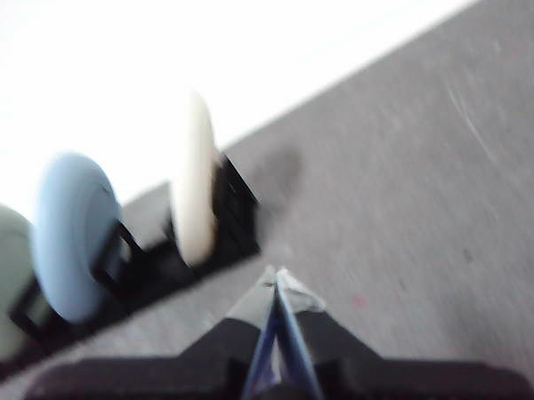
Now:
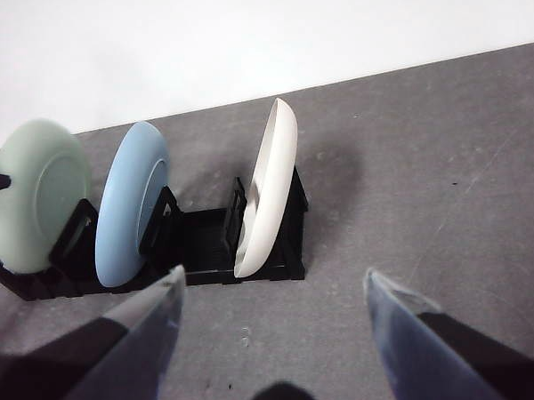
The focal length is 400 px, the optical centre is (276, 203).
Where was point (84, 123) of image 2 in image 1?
hidden
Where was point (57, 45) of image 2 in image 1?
[21, 159]
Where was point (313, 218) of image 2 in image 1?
[264, 209]
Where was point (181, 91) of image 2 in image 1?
[139, 169]
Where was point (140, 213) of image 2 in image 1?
[81, 229]
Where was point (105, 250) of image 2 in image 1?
[44, 259]
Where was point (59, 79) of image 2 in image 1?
[28, 191]
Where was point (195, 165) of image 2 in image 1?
[157, 219]
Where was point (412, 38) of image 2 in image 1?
[321, 60]
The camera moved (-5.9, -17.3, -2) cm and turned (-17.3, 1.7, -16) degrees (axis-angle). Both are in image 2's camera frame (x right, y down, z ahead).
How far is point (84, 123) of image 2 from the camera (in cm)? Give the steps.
In image 1: hidden, so can't triangulate
Depth ≈ 85.6 cm
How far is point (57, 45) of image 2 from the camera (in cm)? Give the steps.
In image 1: (21, 159)
Lens distortion: small
Corrected for the turn = (21, 159) rotated by (17.3, -1.7, 16) degrees = (16, -56)
Shift in y = -56 − 45 = -101 px
Pixels from centre = -56 − 203 = -259 px
Depth = (focal length × move down − pixels from centre × move ahead) / shift = (400 × (-17.3) − (-259) × (-2)) / (-101) = (-6920 − 518) / (-101) = -7438 / (-101) = 73.6 cm
